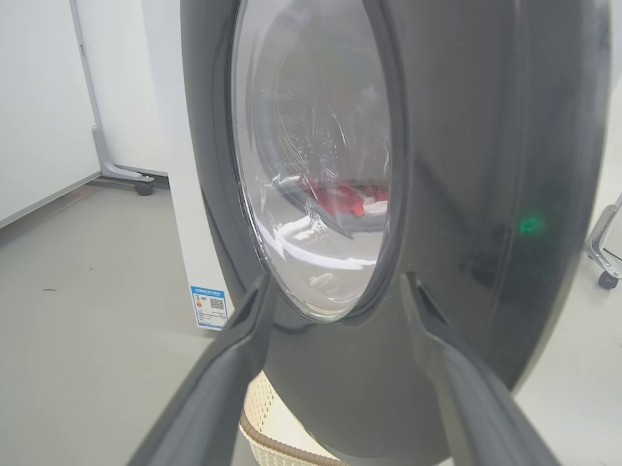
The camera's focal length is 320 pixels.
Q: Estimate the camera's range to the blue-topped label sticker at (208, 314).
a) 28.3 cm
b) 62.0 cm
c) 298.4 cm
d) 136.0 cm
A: b
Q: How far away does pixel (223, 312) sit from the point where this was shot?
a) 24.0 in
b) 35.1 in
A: a
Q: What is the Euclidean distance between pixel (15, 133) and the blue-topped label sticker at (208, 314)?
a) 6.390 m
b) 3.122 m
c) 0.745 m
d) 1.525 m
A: c
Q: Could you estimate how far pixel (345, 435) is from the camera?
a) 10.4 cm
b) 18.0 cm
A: b
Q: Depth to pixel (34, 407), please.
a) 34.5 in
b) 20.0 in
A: b
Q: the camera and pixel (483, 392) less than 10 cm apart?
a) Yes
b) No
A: a
